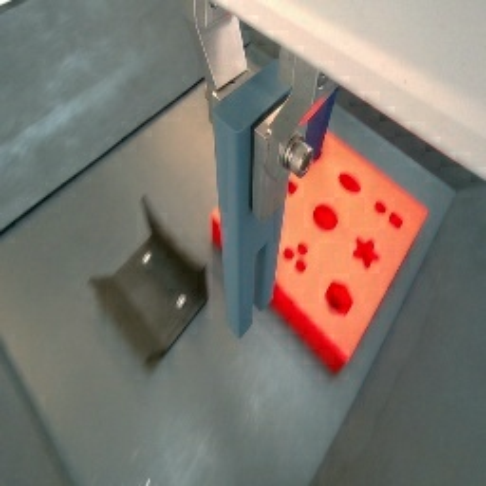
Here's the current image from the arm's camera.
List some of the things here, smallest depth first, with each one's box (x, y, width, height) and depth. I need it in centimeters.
1. black metal bracket: [91, 197, 116, 167]; 42.1 cm
2. red board with holes: [271, 133, 156, 237]; 42.1 cm

